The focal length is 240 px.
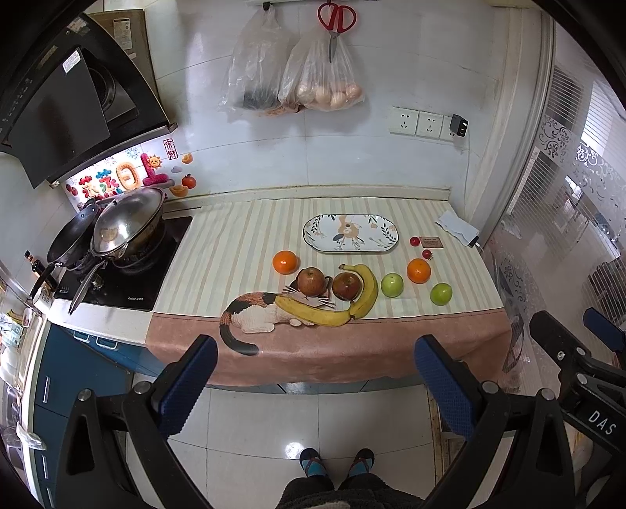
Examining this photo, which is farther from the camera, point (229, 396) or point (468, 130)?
point (229, 396)

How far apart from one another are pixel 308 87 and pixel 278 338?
597 millimetres

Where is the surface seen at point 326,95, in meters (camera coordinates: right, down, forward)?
(0.026, -0.426, 0.488)

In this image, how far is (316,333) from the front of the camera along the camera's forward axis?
19.99 inches

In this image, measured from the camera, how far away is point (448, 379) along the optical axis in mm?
77

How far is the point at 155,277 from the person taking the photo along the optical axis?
0.613 meters

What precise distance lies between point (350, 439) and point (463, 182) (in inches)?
48.68

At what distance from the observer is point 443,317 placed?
51.9 cm

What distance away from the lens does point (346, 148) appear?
0.699m

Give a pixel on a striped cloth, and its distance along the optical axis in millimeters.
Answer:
(235, 242), 696 millimeters

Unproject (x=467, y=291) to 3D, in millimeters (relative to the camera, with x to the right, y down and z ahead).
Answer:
(414, 68, 563)

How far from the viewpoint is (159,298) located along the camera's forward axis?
0.569 m

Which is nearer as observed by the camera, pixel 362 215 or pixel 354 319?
pixel 354 319

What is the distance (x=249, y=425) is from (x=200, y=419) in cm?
27.8

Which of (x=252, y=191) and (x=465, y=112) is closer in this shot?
(x=465, y=112)

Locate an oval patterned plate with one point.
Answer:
(387,239)

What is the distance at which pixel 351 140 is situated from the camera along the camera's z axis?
2.216 feet

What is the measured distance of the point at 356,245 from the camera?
666mm

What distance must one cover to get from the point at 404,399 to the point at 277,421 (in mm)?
658
